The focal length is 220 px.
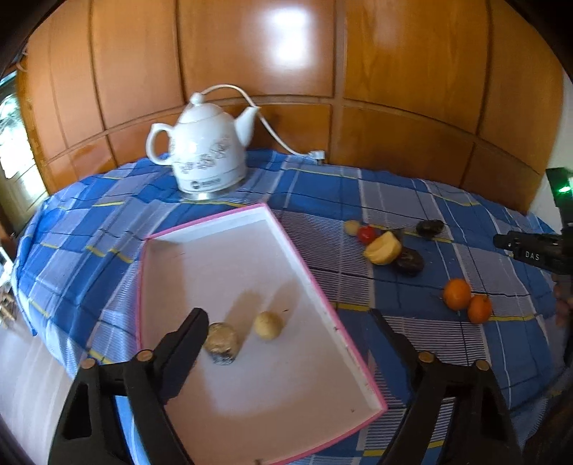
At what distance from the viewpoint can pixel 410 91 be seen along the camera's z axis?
1.102 feet

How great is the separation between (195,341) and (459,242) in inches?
16.74

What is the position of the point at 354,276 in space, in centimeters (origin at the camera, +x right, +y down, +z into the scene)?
(8.6, 3.4, 26.2)

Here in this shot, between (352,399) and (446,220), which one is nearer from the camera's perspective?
(352,399)

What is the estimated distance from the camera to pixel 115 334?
0.193m

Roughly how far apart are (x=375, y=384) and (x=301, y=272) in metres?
0.141

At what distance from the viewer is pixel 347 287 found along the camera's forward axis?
252 millimetres

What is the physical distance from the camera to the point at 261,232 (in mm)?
312

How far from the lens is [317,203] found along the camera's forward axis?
36.9 centimetres

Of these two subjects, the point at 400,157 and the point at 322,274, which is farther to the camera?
the point at 400,157

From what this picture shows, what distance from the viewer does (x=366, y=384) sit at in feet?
0.500

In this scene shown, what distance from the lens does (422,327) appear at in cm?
20.7

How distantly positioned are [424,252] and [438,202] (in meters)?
0.190

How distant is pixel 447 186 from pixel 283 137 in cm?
45.1

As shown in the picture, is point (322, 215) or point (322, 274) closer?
point (322, 274)

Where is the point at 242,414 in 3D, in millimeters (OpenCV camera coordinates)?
(-37, 144, 150)

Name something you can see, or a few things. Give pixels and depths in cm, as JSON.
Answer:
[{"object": "white tray", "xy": [222, 265], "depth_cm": 27.2}]

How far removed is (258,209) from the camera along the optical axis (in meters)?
0.318
